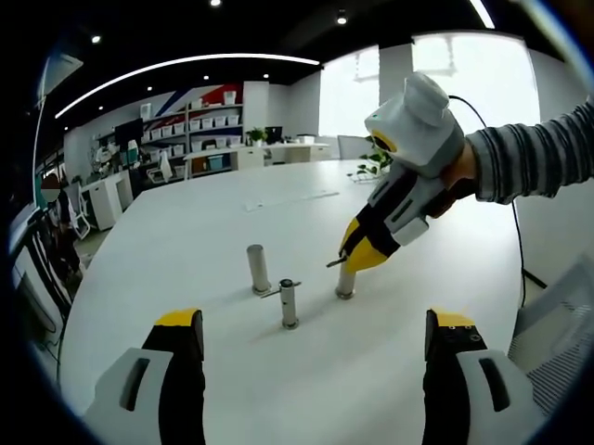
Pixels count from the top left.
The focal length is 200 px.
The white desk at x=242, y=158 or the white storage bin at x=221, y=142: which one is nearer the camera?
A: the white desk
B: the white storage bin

A

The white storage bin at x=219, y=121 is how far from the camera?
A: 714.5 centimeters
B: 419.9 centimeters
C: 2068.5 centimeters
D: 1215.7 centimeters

B

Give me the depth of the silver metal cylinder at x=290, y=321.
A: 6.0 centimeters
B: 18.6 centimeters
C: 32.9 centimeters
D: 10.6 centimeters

B

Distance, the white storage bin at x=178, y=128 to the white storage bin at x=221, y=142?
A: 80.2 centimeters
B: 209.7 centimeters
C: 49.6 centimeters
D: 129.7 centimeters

D

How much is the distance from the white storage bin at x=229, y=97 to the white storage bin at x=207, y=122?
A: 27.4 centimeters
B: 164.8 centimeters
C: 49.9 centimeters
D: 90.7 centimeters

D

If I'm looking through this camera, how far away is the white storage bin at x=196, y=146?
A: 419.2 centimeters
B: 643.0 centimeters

A

